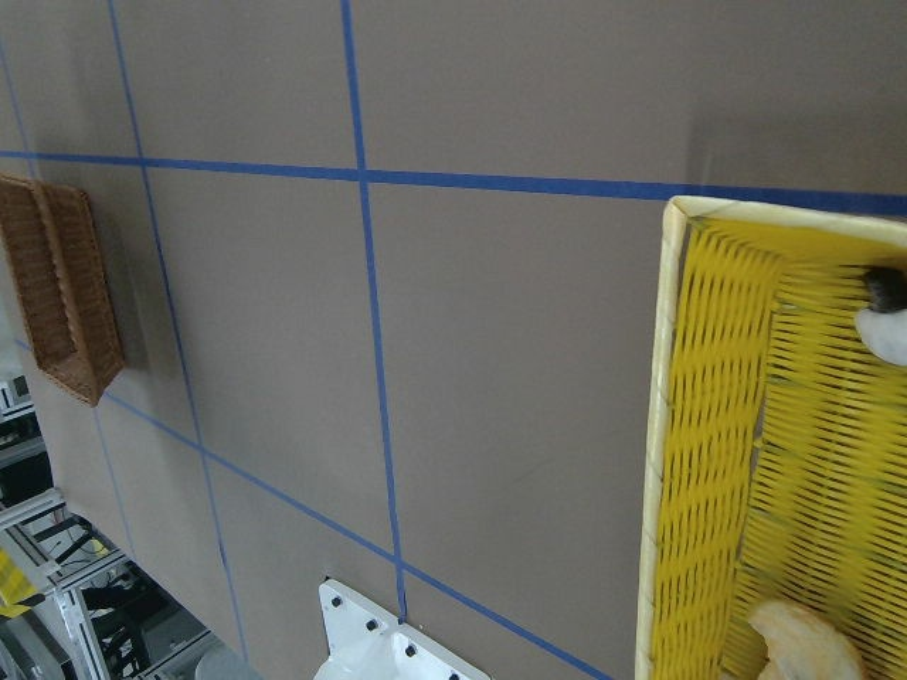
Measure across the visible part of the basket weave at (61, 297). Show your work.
Real size ≈ 32.4 cm
Edges: (36, 181), (85, 401)
Size in pixels = √((85 − 36)² + (401 − 181)²) = 225 px
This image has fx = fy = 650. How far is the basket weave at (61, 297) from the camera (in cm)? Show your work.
Distance from the camera = focal length × real size ÷ size in pixels = 650 × 32.4 ÷ 225 = 93.6 cm
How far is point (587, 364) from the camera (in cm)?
44.6
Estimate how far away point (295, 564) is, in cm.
82.9
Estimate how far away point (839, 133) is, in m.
0.31
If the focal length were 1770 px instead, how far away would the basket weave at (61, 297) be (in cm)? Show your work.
Distance from the camera = focal length × real size ÷ size in pixels = 1770 × 32.4 ÷ 225 = 254.9 cm
